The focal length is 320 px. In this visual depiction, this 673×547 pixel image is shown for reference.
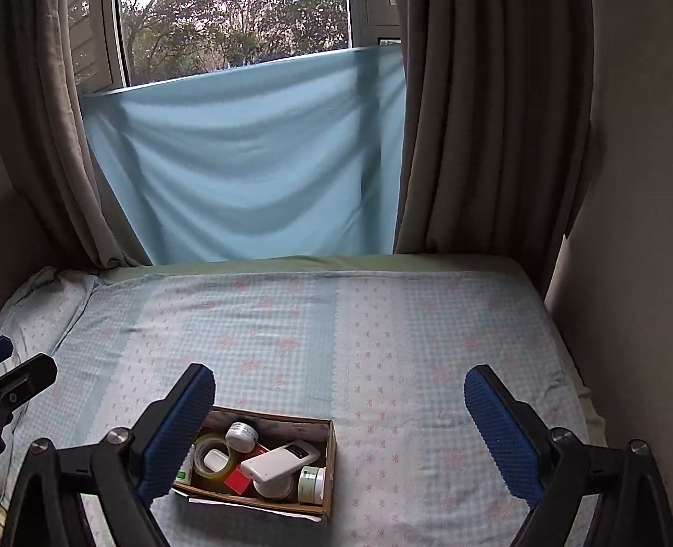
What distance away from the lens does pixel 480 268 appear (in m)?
0.862

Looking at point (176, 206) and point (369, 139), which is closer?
point (369, 139)

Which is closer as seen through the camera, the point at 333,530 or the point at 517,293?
the point at 333,530

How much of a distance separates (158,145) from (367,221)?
82.8cm

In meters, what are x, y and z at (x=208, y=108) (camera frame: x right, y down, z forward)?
(-0.423, -0.548, 0.887)

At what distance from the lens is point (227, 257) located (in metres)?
1.233

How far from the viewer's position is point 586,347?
2.289 feet

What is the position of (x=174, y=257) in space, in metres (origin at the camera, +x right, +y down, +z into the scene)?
(-0.707, -0.070, 1.259)

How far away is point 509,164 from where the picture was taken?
76.0 centimetres

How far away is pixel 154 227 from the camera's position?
1.175m

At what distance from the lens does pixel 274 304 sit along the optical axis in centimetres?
82.2

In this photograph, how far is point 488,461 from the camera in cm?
45.7

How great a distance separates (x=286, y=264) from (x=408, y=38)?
0.717 meters

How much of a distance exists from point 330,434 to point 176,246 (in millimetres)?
1083

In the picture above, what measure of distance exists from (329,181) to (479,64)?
0.617m

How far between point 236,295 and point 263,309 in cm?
10.5

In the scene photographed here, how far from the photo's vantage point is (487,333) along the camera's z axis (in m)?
0.687

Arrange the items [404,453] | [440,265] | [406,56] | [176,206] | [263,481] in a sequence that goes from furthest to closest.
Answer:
1. [176,206]
2. [440,265]
3. [406,56]
4. [404,453]
5. [263,481]

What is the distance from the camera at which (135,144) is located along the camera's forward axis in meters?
0.948

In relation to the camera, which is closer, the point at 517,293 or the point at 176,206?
the point at 517,293

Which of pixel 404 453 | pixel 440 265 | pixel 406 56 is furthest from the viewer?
pixel 440 265

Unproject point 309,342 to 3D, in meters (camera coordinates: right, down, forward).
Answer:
(-0.062, 0.158, 0.718)

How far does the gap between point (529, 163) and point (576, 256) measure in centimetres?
31.3
